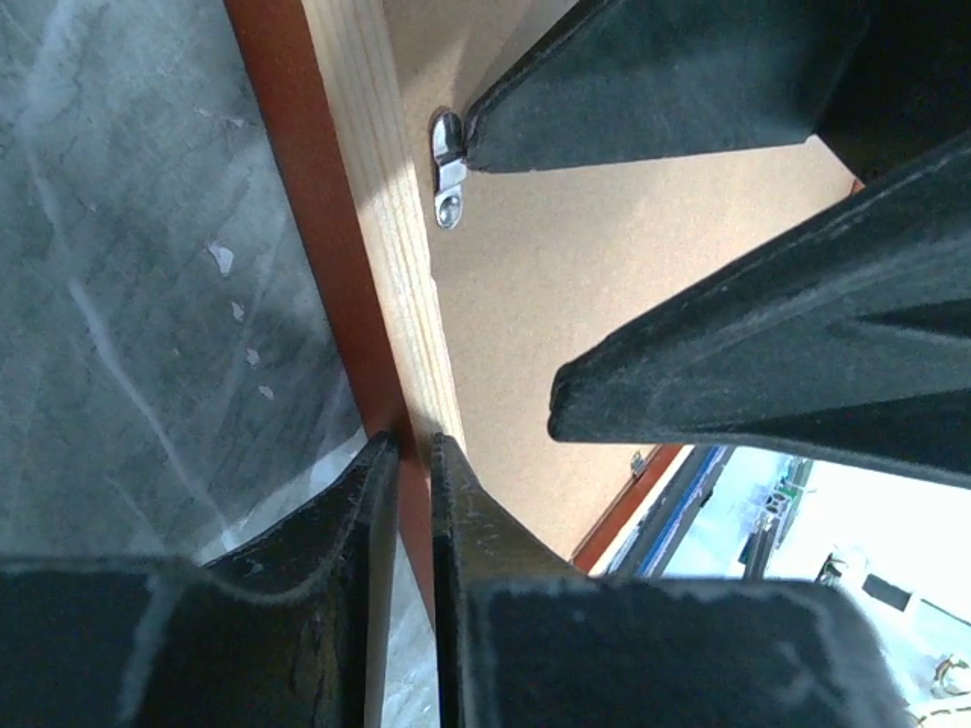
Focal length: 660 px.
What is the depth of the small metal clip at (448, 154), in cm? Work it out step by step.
Physical size ≈ 2.4 cm
Edge pixels: (446, 109), (452, 228)
Size in pixels = √((452 - 446)² + (228 - 109)²) = 119 px
Depth = focal length × physical size / size in pixels = 660 × 2.4 / 119 = 13.3 cm
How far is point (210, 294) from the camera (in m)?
0.112
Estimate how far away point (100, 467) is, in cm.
10.8
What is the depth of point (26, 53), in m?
0.079
